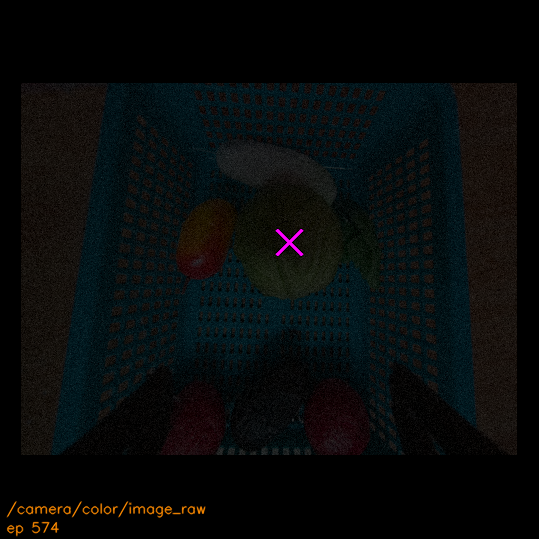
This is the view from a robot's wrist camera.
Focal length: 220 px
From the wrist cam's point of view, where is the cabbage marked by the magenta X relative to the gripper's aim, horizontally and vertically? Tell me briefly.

I'd say 0.3 inches to the right and 0.6 inches up.

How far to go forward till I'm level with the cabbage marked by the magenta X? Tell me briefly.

Around 3.6 inches forward.

